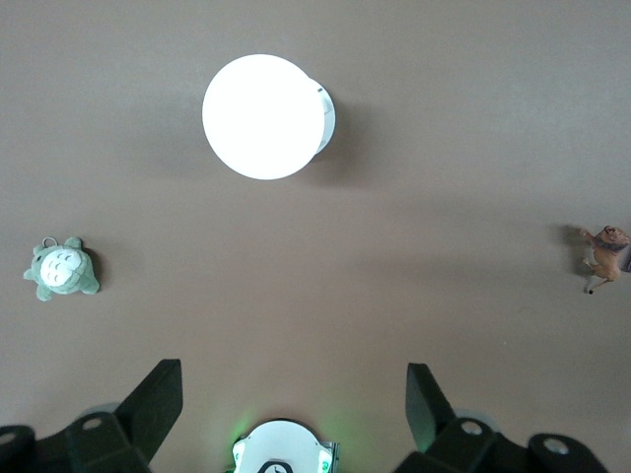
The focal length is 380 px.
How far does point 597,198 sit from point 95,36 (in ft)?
2.62

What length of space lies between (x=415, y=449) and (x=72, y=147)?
799 millimetres

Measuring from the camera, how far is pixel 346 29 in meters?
0.54

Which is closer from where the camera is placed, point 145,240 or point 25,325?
point 145,240

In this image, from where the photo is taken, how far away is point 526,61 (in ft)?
1.78

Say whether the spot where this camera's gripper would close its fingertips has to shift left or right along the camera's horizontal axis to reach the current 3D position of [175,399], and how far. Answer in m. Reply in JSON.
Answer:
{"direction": "left", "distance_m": 0.045}

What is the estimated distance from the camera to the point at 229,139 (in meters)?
0.36

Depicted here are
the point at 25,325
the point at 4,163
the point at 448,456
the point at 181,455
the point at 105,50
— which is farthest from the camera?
the point at 181,455

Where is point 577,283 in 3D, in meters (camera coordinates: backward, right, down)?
(-0.623, 0.425, 0.070)

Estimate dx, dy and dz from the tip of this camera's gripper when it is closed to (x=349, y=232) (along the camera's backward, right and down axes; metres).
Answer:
(-0.452, 0.060, -0.076)

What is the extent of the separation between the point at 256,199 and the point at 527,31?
46.1 cm

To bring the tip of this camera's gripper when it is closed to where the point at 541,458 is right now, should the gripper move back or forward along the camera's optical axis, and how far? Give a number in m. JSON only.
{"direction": "back", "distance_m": 0.073}

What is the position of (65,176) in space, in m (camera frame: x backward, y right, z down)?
(-0.612, -0.409, -0.103)

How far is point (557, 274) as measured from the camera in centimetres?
62.0

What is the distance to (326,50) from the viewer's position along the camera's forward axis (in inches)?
21.63

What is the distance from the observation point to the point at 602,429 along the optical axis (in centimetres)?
69.2

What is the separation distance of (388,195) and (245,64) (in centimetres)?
31.9

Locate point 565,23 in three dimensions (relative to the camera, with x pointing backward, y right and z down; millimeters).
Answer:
(-527, 343, -303)

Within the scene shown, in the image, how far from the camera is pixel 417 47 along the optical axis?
0.54 m

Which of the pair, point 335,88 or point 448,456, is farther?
point 335,88

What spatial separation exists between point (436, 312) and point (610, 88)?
1.377 ft

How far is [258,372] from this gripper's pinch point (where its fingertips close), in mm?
564

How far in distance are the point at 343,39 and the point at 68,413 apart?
83.3cm

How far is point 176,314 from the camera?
26.29 inches

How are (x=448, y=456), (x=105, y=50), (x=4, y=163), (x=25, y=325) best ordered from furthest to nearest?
(x=25, y=325) > (x=4, y=163) > (x=105, y=50) > (x=448, y=456)

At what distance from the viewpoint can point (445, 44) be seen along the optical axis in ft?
1.77

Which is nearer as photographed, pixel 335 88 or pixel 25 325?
pixel 335 88
